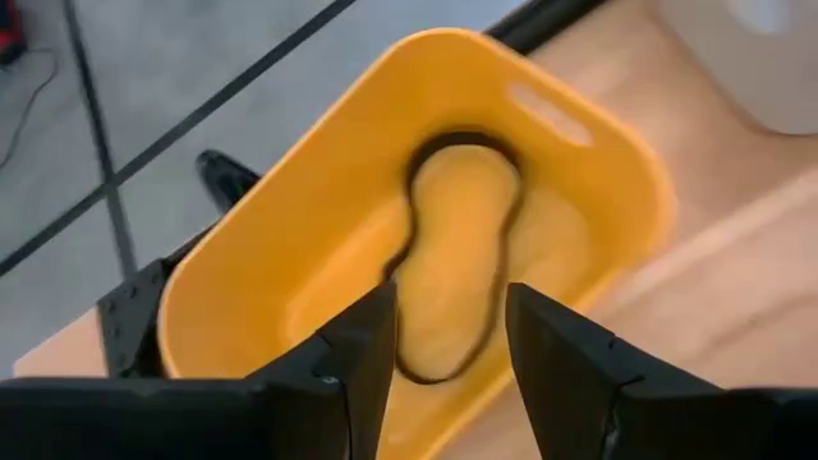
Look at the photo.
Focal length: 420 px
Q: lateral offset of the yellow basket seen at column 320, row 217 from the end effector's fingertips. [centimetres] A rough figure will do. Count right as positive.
-6
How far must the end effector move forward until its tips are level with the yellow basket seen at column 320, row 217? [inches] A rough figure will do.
5
